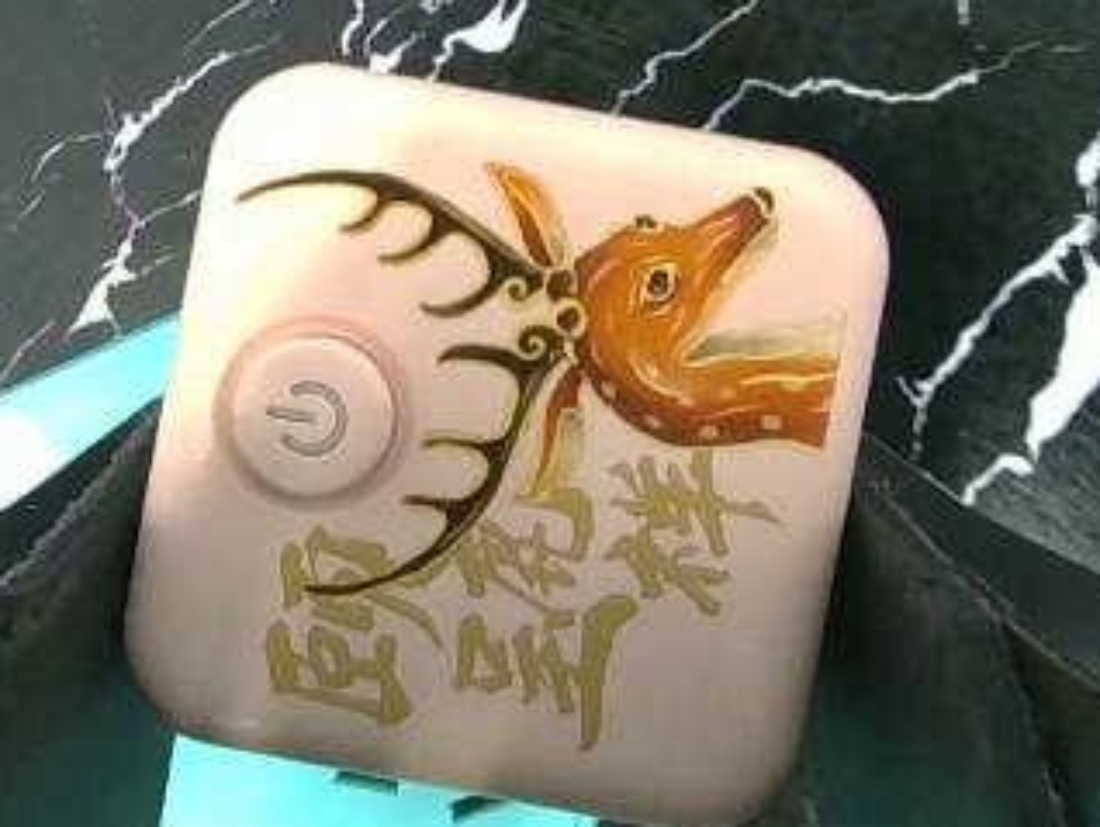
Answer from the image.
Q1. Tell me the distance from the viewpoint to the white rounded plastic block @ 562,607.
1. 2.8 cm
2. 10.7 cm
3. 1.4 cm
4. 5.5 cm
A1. 2

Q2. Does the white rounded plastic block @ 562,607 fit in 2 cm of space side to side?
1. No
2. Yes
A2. 1

